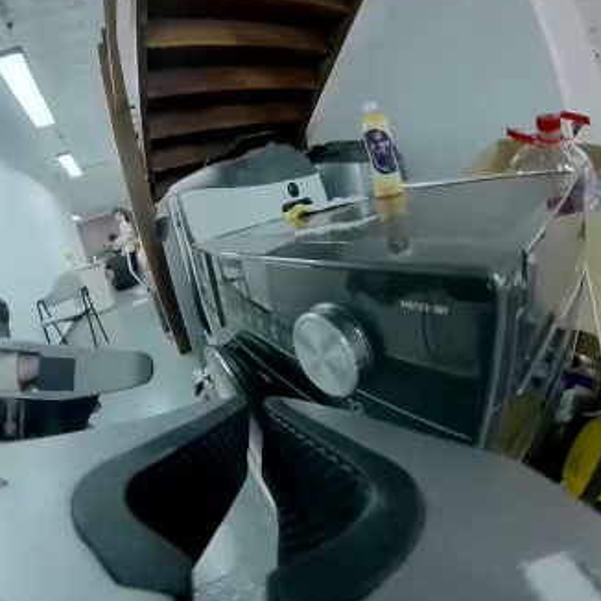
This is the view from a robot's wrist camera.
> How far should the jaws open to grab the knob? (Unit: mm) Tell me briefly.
Somewhere near 57 millimetres.
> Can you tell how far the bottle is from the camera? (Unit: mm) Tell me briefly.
I'd say 547 millimetres.
